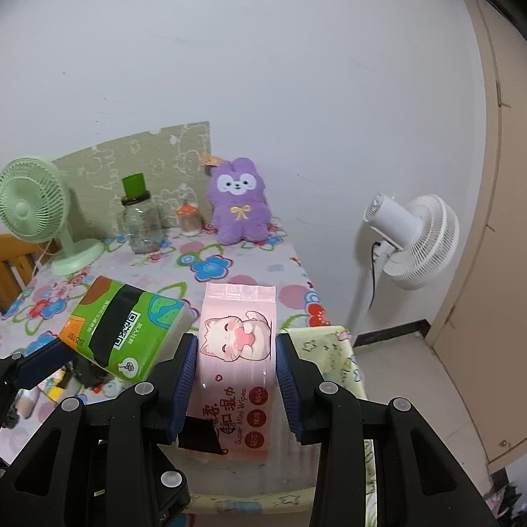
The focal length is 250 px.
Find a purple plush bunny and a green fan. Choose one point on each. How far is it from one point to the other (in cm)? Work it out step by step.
Purple plush bunny: at (236, 189), depth: about 54.4 cm
Green fan: at (31, 193), depth: about 37.2 cm
Difference across the image: about 43.2 cm
Depth difference = 54.4 - 37.2 = 17.2 cm
Straight-line distance = sqrt(difference across the image^2 + depth difference^2) = sqrt(43.2^2 + 17.2^2) = 46.5 cm
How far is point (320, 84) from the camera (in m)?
0.48
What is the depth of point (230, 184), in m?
0.55
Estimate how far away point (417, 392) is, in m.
0.84
